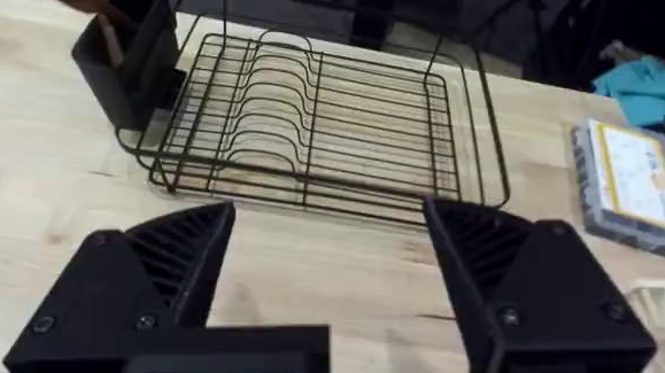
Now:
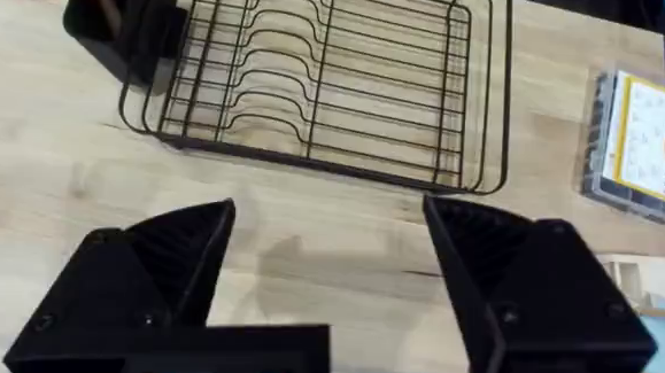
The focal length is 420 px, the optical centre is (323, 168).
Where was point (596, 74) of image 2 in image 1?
[569, 128]
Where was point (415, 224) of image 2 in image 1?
[423, 264]
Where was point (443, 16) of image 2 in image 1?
[420, 81]
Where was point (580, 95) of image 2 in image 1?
[559, 146]
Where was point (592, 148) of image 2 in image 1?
[584, 186]
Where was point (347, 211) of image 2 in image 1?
[350, 252]
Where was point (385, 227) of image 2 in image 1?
[392, 268]
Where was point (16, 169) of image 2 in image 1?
out of view
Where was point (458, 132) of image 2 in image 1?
[452, 173]
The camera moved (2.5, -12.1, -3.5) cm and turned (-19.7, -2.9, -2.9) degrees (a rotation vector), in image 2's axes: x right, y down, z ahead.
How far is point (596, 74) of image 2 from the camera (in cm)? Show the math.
In image 1: (569, 128)
Lens distortion: small
With the camera's turn undone = (569, 128) rotated by (19.7, 2.9, 2.9) degrees = (630, -18)
Parallax in y = -18 − 74 = -92 px
Pixels from centre = -18 − 168 = -186 px
Depth = (focal length × move down − pixels from centre × move ahead) / parallax = (420 × (-12.1) − (-186) × (-3.5)) / (-92) = (-5082 − 651) / (-92) = -5733 / (-92) = 62.3 cm
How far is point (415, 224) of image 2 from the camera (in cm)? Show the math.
In image 1: (423, 264)
Lens distortion: small
With the camera's turn undone = (423, 264) rotated by (19.7, 2.9, 2.9) degrees = (442, 124)
Parallax in y = 124 − 224 = -100 px
Pixels from centre = 124 − 168 = -44 px
Depth = (focal length × move down − pixels from centre × move ahead) / parallax = (420 × (-12.1) − (-44) × (-3.5)) / (-100) = (-5082 − 154) / (-100) = -5236 / (-100) = 52.4 cm
